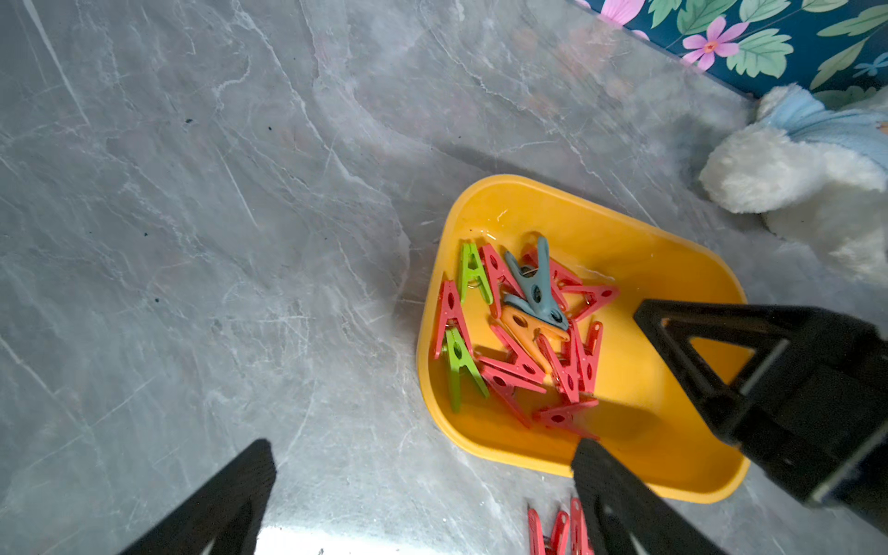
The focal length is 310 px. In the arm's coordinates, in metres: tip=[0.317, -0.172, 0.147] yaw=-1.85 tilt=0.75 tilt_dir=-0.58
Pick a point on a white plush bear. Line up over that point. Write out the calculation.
White plush bear: pixel (792, 163)
Where the gripper would land: (380, 399)
Error right in the image ≈ 0.337 m
Error up in the image ≈ 0.179 m
Image right, in the arm's axes = (cos(yaw), sin(yaw)) = (cos(-1.85), sin(-1.85)) = (-0.276, -0.961)
Image up, in the arm's axes = (-sin(yaw), cos(yaw)) = (0.961, -0.276)
Move = error right * image right + error up * image up = 0.337 * (-0.276, -0.961) + 0.179 * (0.961, -0.276) = (0.079, -0.373) m
Target = tip + move = (0.317, -0.172) + (0.079, -0.373) = (0.396, -0.545) m
Length of the move = sqrt(0.079^2 + (-0.373)^2) = 0.381 m
Lined up already (within 0.02 m)? 0.381 >= 0.02, so no
